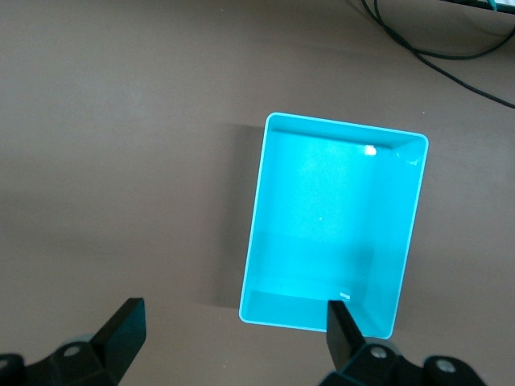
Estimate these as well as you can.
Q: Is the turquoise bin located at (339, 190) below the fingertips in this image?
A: No.
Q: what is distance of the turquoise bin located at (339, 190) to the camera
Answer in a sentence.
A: It's about 22.1 in away.
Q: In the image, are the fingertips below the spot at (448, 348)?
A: No.
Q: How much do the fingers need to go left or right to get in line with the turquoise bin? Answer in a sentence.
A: It comes to 6.2 in to the right.
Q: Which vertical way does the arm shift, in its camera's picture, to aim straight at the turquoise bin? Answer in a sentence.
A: It has to go up to point at the turquoise bin.
